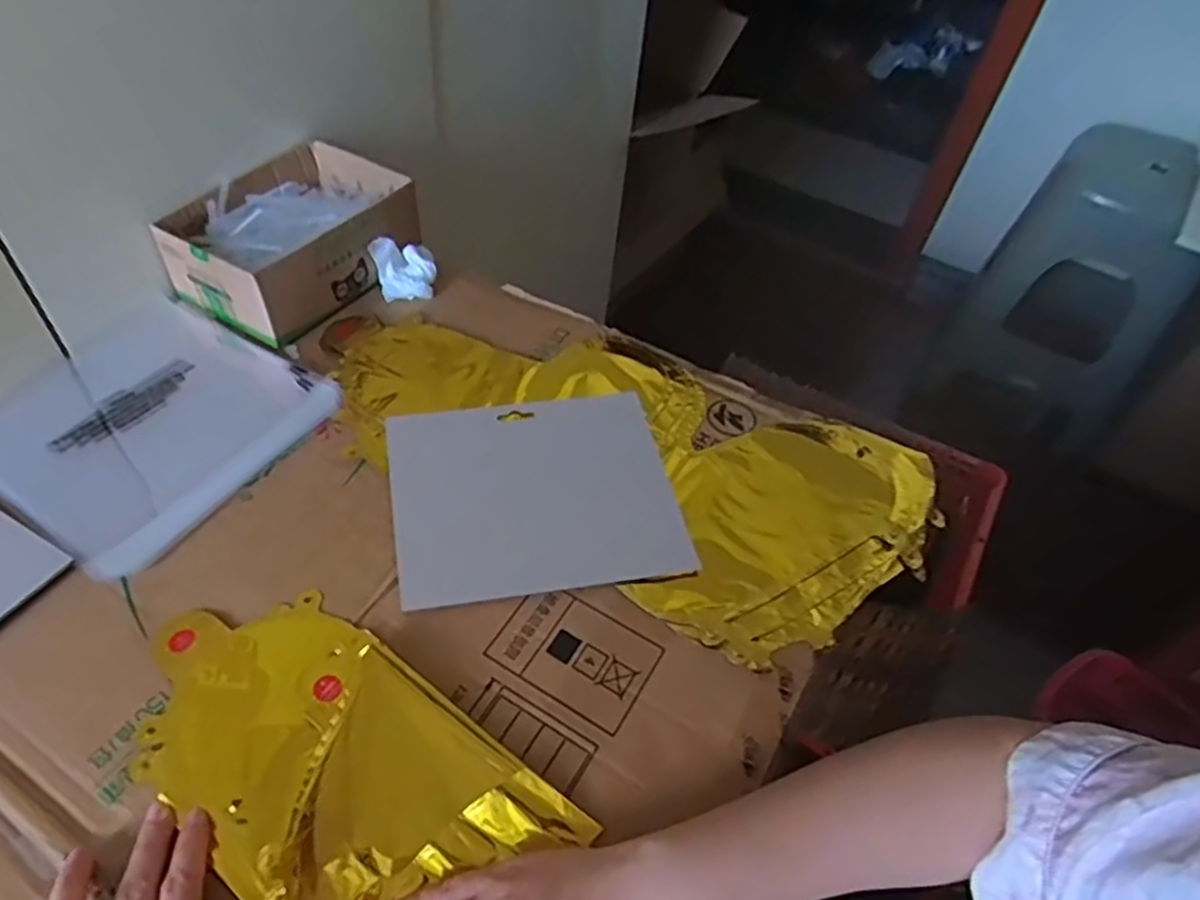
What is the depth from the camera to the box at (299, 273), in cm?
64.5
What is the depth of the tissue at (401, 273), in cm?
64.8
